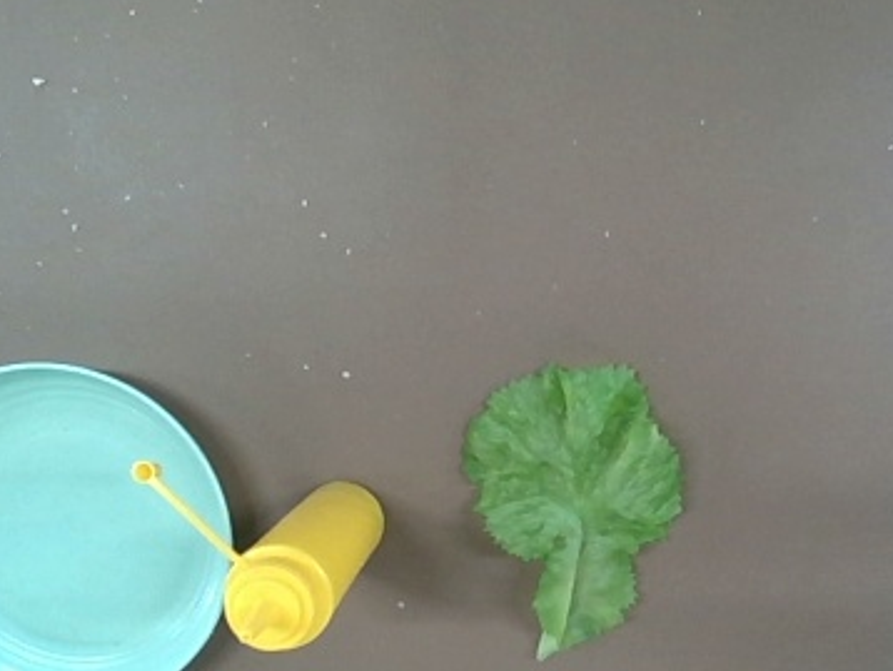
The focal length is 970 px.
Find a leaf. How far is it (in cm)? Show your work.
Pixel: (574, 485)
Endpoints: (532, 375), (630, 607)
Span in pixels = √((630 - 532)² + (607 - 375)²) = 252 px
True span ≈ 14.5 cm
Distance from the camera = focal length · true span / span in pixels = 970 · 14.5 / 252 = 55.8 cm
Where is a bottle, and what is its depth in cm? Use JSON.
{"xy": [308, 564], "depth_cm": 41.2}
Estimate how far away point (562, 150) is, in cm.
52.2
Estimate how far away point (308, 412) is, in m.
0.54
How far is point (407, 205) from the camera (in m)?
0.53
